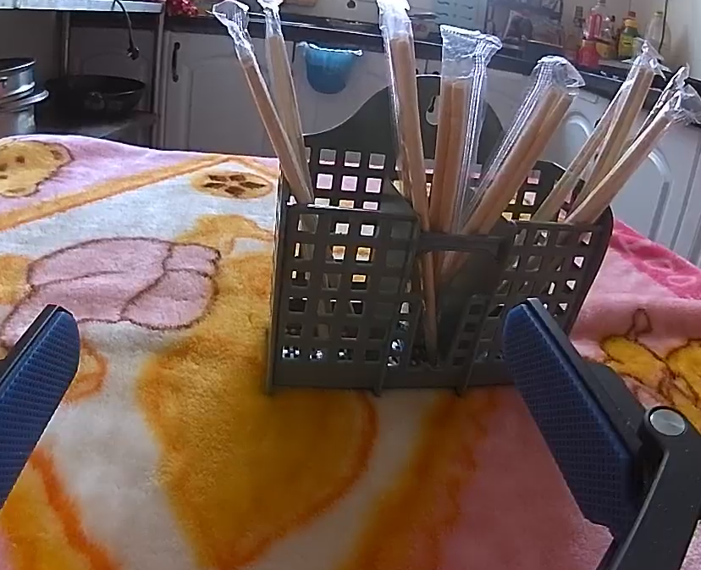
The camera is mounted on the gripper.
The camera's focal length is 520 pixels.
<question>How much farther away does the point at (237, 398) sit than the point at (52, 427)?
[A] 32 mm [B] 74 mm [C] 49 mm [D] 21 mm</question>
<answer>C</answer>
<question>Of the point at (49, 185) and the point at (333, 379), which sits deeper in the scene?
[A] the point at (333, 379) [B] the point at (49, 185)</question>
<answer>B</answer>
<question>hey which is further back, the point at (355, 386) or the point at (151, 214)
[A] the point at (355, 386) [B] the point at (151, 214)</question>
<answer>B</answer>
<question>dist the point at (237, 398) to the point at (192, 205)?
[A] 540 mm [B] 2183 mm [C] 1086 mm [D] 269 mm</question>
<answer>D</answer>
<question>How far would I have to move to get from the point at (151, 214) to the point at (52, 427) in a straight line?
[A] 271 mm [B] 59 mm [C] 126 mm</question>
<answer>A</answer>
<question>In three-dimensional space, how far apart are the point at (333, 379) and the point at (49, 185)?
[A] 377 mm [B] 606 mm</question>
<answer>A</answer>
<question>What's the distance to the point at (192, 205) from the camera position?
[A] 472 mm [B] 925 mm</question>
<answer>A</answer>
